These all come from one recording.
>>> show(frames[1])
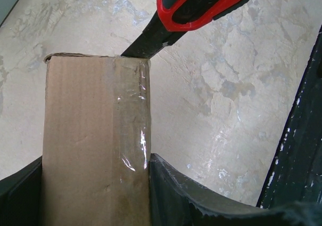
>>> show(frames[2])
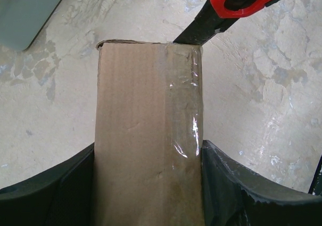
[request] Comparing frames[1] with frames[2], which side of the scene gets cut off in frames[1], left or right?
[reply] left
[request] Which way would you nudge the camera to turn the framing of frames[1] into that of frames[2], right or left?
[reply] left
